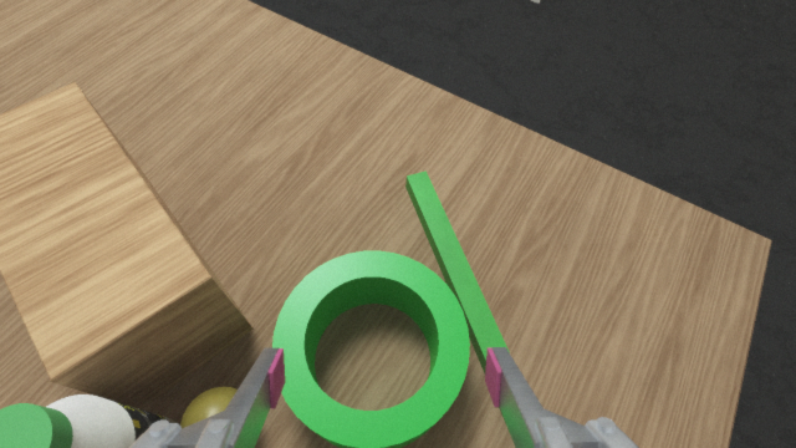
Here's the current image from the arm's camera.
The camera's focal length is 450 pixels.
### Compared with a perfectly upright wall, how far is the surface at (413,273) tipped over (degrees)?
90

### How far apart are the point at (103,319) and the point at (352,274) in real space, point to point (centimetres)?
12.8

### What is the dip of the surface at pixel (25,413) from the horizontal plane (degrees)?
0

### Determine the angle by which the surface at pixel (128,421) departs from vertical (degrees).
0

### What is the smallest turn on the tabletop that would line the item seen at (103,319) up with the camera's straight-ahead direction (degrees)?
44

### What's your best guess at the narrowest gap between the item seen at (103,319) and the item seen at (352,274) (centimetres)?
2.7

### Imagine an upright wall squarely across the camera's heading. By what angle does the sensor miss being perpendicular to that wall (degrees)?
30

